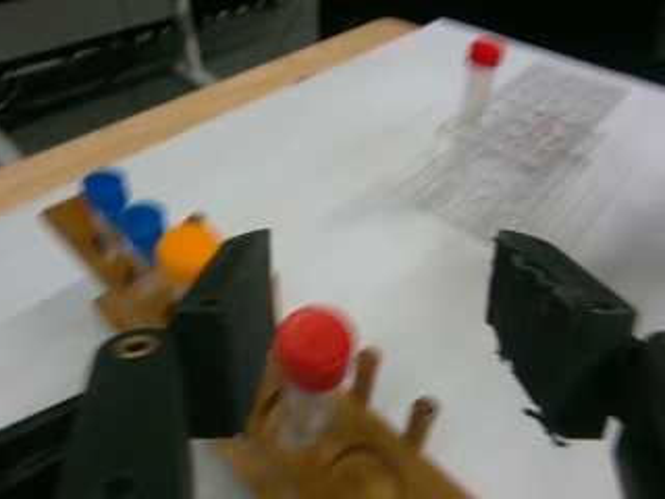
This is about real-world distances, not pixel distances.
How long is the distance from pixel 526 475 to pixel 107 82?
2.07m

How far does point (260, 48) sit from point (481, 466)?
2179 millimetres

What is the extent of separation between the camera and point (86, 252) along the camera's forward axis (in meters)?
0.20

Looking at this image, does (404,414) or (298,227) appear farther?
(298,227)

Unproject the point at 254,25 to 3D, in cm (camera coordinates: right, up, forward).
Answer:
(-39.5, 113.6, 229.4)

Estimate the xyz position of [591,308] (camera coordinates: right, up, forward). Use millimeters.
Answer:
(40, -9, 68)

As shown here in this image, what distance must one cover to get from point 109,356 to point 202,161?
354 mm

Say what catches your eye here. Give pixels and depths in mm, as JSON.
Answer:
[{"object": "red-capped tube", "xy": [312, 366], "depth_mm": 113}]

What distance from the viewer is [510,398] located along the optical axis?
0.25 meters

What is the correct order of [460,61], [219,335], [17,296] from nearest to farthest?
[219,335]
[17,296]
[460,61]

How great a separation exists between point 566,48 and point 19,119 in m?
1.76

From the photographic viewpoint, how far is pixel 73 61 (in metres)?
1.96

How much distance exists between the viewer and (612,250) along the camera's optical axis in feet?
1.07

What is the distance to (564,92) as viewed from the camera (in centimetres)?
35.3

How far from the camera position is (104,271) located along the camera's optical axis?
0.641 ft

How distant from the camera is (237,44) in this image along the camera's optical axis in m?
2.13

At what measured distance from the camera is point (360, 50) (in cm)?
61.9

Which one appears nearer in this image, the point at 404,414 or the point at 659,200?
the point at 404,414
